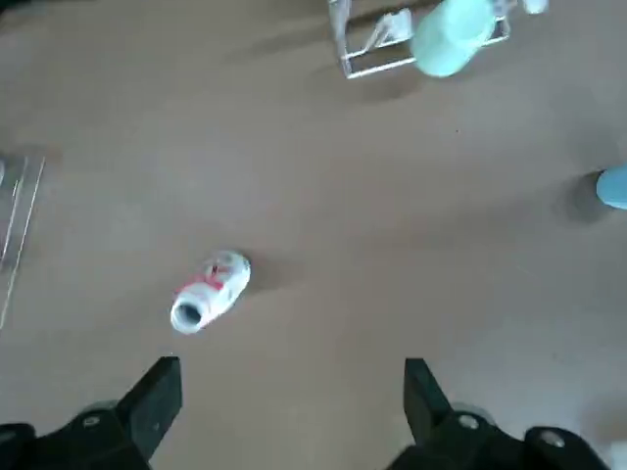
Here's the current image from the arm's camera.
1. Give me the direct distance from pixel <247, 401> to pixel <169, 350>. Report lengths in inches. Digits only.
6.0
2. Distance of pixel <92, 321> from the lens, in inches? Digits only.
24.0
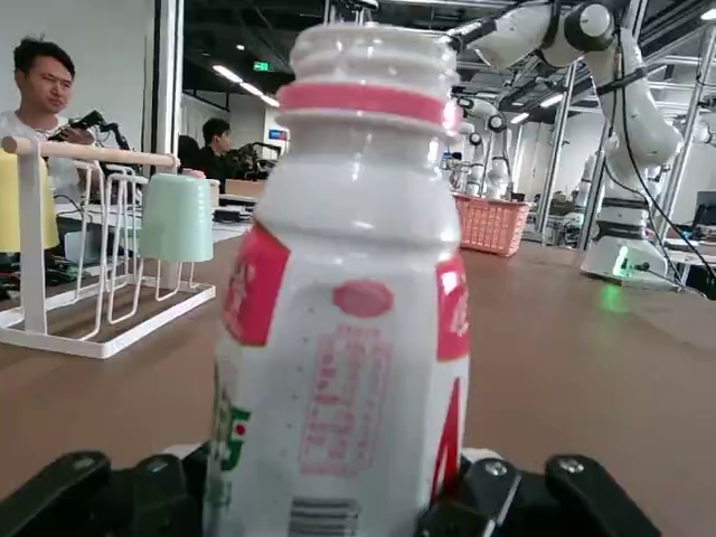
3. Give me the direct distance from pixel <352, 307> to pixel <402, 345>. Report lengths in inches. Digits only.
0.5
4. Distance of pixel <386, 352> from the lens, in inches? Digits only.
3.3
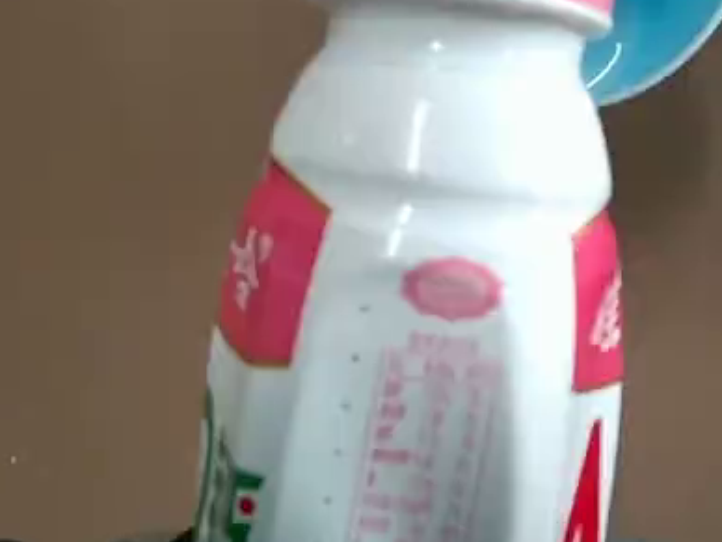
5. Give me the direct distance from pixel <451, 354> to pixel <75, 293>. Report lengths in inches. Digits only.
8.3
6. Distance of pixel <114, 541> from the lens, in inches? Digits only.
10.4
